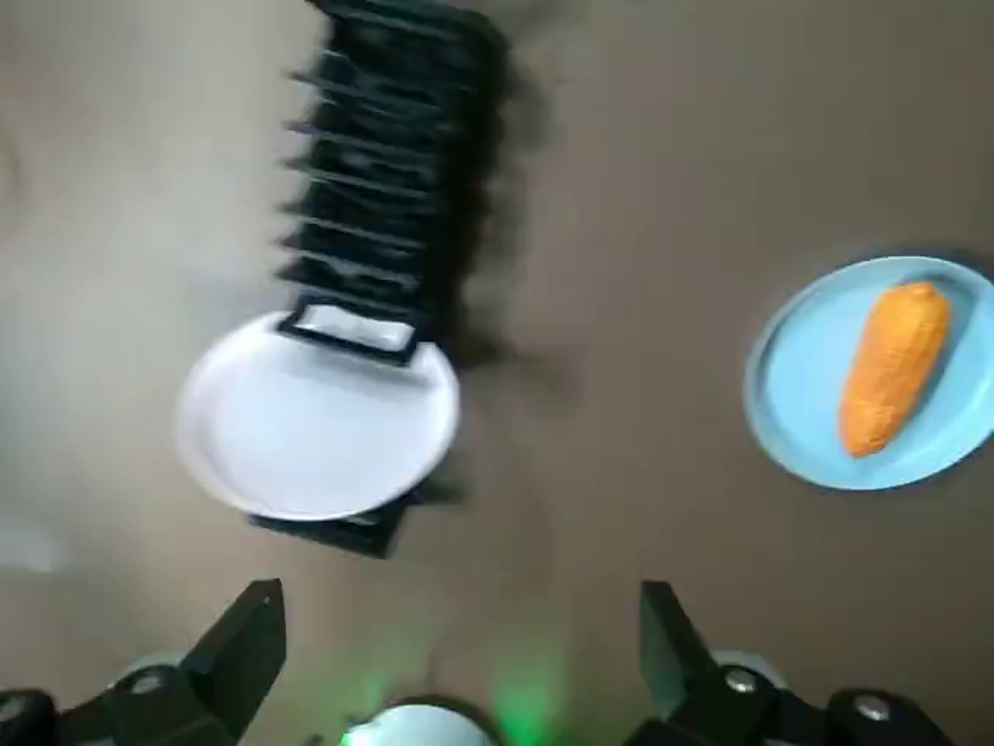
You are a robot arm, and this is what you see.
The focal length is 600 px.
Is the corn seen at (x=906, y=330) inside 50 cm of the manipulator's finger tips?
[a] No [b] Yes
[b] Yes
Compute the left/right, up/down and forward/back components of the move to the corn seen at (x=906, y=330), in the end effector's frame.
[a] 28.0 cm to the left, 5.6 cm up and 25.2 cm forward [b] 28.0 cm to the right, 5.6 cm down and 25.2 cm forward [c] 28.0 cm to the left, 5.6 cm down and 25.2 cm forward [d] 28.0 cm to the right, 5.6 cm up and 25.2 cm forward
[d] 28.0 cm to the right, 5.6 cm up and 25.2 cm forward
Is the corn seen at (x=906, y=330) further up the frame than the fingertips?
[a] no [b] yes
[b] yes
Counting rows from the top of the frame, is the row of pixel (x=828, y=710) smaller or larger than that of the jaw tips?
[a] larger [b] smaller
[a] larger
